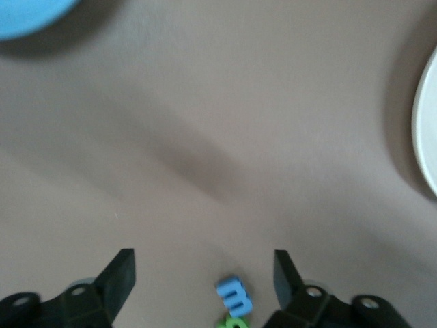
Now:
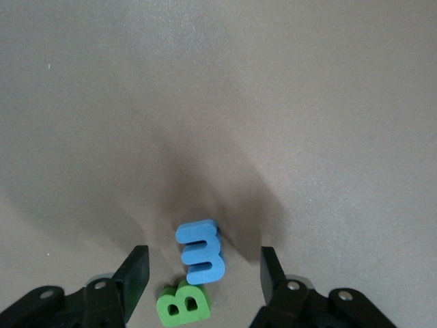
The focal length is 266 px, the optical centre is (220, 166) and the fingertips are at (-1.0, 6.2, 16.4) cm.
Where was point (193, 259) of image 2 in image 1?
[231, 303]
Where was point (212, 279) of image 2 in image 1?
[246, 312]
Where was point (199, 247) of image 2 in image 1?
[233, 296]
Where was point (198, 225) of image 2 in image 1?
[230, 284]
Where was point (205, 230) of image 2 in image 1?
[234, 286]
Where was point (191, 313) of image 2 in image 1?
out of view
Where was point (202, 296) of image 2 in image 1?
[243, 323]
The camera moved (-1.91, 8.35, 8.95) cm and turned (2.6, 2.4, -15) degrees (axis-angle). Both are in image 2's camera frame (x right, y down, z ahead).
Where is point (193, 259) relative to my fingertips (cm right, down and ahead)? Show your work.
In image 1: (231, 303)
Lens distortion: small
With the camera's turn undone = (231, 303) rotated by (-2.6, -2.4, 15) degrees = (182, 315)
Shift in y = 315 - 259 = 56 px
Pixels from centre = 315 - 166 = 149 px
Depth = (focal length * move down - pixels from centre * move ahead) / shift = (266 * 8.35 - 149 * 8.95) / 56 = (2221.1 - 1333.55) / 56 = 887.55 / 56 = 15.8 cm
Right of the camera = (x - centre x) * depth / focal length = (193 - 220) * 15.8 / 266 = -1.6 cm
Down from the camera = (y - centre y) * depth / focal length = (259 - 166) * 15.8 / 266 = 5.5 cm
Offset = (right, down, depth) - fingertips = (-1.6, 5.5, 15.8) - (-1.0, 6.2, 16.4) = (-0.6, -0.7, -0.6) cm
Would closing now pinch that exact spot? yes
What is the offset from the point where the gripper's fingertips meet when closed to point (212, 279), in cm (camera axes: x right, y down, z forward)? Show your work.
In image 1: (246, 312)
Lens distortion: small
With the camera's turn undone = (246, 312) rotated by (-2.6, -2.4, 15) degrees = (194, 328)
Shift in y = 328 - 279 = 49 px
Pixels from centre = 328 - 166 = 162 px
Depth = (focal length * move down - pixels from centre * move ahead) / shift = (266 * 8.35 - 162 * 8.95) / 49 = (2221.1 - 1449.9) / 49 = 771.2 / 49 = 15.7 cm
Right of the camera = (x - centre x) * depth / focal length = (212 - 220) * 15.7 / 266 = -0.5 cm
Down from the camera = (y - centre y) * depth / focal length = (279 - 166) * 15.7 / 266 = 6.7 cm
Offset = (right, down, depth) - fingertips = (-0.5, 6.7, 15.7) - (-1.0, 6.2, 16.4) = (0.5, 0.5, -0.7) cm
Would closing now pinch that exact spot? yes
